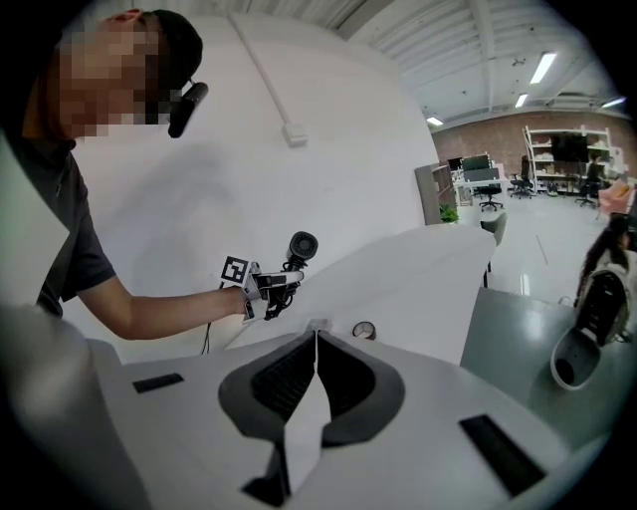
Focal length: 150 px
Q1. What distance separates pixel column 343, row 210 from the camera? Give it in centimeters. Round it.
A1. roughly 69 cm

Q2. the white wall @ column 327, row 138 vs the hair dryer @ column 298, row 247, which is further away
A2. the white wall

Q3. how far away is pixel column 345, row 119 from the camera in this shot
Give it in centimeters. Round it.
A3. roughly 64 cm

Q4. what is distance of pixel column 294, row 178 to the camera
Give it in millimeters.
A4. roughly 551 mm

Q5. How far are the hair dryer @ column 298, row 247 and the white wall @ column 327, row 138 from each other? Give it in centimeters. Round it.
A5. roughly 59 cm

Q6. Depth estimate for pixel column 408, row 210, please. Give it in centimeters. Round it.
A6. roughly 100 cm

